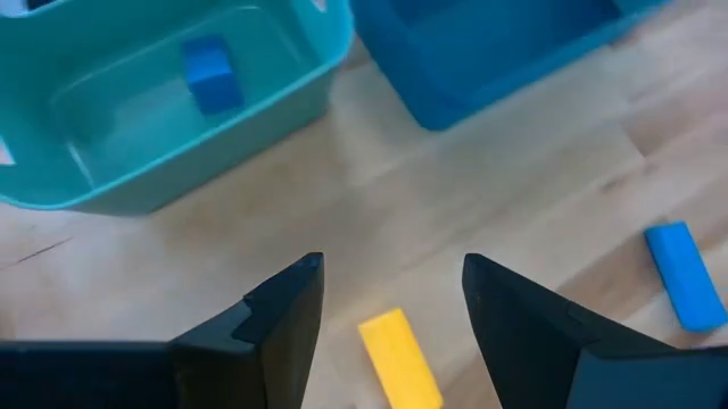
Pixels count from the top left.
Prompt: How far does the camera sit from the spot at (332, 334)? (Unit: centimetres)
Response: 24.0 cm.

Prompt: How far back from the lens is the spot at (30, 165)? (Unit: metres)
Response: 0.206 m.

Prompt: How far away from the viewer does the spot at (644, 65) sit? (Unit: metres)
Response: 0.325 m.

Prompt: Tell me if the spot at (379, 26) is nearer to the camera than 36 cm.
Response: Yep.

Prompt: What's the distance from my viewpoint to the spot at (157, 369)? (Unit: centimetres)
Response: 3.5 cm.

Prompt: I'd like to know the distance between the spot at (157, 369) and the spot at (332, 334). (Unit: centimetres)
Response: 21.6 cm.

